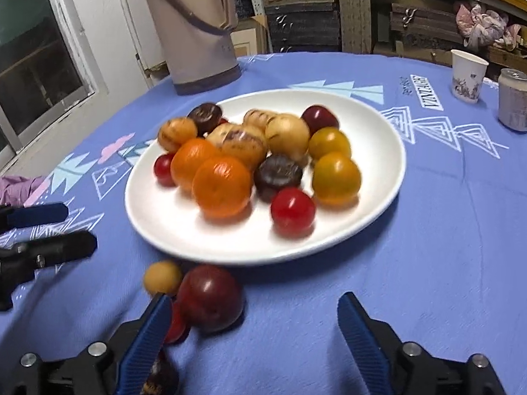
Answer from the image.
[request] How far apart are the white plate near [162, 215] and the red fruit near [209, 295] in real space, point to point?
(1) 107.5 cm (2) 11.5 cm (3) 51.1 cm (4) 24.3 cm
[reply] (2)
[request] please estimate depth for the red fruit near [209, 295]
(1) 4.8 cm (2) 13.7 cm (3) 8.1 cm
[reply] (2)
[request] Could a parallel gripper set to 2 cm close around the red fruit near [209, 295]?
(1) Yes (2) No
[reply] (2)
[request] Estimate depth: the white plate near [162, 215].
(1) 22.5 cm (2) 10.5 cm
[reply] (1)
